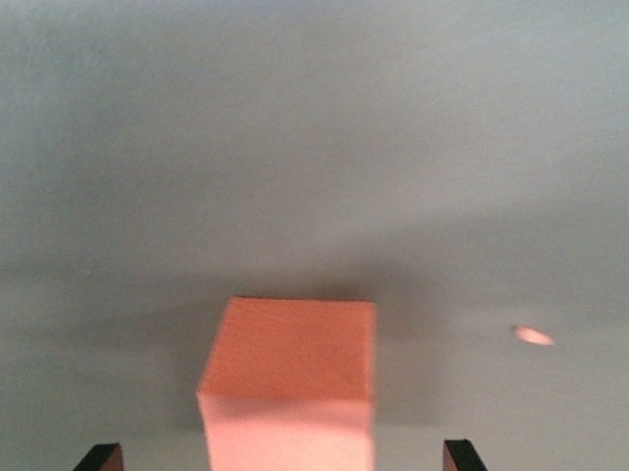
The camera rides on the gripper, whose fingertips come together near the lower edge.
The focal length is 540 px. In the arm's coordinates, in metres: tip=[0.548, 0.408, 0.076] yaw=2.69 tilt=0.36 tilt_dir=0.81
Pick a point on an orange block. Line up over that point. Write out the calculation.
Orange block: at (286, 381)
Going straight down, the gripper lands at: (293, 404)
Error right in the image ≈ -0.004 m
Error up in the image ≈ 0.004 m
Image right, in the arm's axes = (cos(yaw), sin(yaw)) = (cos(2.69), sin(2.69)) = (-0.900, 0.436)
Image up, in the arm's axes = (-sin(yaw), cos(yaw)) = (-0.436, -0.900)
Move = error right × image right + error up × image up = -0.004 × (-0.900, 0.436) + 0.004 × (-0.436, -0.900) = (0.002, -0.005) m
Target = tip + move = (0.548, 0.408) + (0.002, -0.005) = (0.550, 0.403) m
Distance to move = √(0.002² + (-0.005)²) = 0.005 m
Lined up before the move (within 0.02 m)? 0.005 < 0.02, so yes
